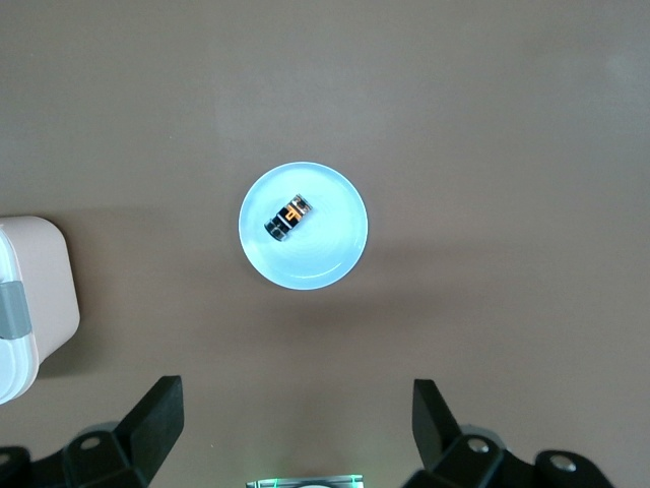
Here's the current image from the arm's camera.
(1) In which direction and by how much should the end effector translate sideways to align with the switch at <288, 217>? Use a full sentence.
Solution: Measured sideways from the fingers, the position of the switch at <288, 217> is 39 mm left.
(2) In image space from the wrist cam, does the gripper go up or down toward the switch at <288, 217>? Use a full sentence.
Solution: To line up on the switch at <288, 217>, the camera view shows the gripper should go up.
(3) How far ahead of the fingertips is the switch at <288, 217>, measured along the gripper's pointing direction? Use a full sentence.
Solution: The forward distance from the fingertips along the gripper's axis to the switch at <288, 217> is 387 mm.
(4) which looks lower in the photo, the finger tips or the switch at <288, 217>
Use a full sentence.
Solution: In the photo, the finger tips appear lower than the switch at <288, 217>.
